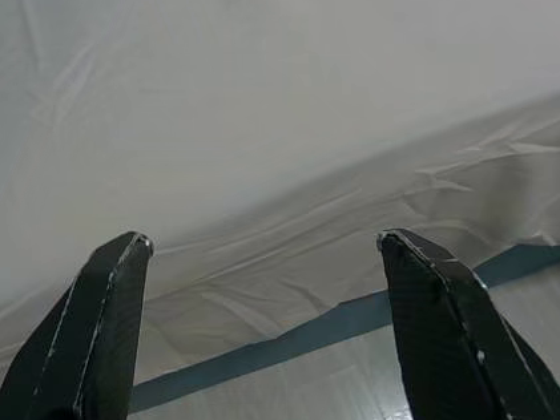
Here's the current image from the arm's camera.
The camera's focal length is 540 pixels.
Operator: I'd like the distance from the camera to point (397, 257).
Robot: approx. 4.2 in
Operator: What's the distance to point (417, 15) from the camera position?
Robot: approx. 17.5 in
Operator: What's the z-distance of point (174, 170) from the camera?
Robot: approx. 15.8 in
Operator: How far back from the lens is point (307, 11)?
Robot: approx. 18.0 in
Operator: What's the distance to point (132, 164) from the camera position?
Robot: approx. 16.1 in
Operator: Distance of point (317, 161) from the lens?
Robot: approx. 15.7 in
